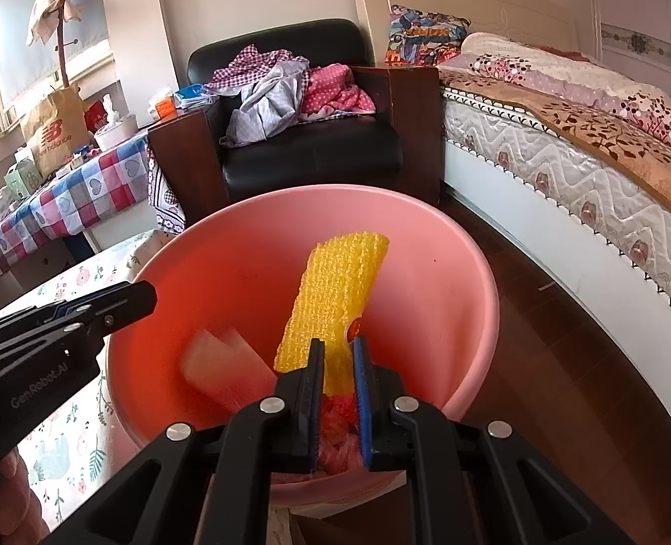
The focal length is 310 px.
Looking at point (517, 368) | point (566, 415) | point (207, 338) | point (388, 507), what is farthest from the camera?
point (517, 368)

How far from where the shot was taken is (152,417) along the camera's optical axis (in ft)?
0.423

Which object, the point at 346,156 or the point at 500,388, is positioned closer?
the point at 500,388

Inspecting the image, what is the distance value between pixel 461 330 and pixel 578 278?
0.670 meters

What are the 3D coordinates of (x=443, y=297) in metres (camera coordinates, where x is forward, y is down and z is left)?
(0.193, 0.017, -0.071)

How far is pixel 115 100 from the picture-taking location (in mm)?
1098

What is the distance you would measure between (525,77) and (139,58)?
1583 mm

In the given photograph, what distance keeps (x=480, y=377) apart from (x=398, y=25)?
5.080 feet

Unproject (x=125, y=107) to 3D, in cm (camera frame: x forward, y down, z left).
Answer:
(114.1, -85.2, 109.5)

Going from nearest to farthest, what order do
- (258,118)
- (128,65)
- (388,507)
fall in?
(388,507), (258,118), (128,65)

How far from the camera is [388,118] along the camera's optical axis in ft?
2.988

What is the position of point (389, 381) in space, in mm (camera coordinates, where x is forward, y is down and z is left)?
(92, 35, -17)

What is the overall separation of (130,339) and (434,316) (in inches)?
7.98

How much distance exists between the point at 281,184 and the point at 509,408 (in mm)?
836

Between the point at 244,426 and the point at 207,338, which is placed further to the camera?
the point at 207,338

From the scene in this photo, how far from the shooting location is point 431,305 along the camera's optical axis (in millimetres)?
209

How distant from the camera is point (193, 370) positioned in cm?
19.2

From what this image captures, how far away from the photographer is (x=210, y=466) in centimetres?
6.2

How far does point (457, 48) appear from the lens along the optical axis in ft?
3.343

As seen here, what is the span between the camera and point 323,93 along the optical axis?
93.0cm

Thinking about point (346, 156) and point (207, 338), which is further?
point (346, 156)

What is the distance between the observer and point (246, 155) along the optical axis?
0.839 m

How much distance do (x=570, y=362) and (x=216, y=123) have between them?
3.942 ft
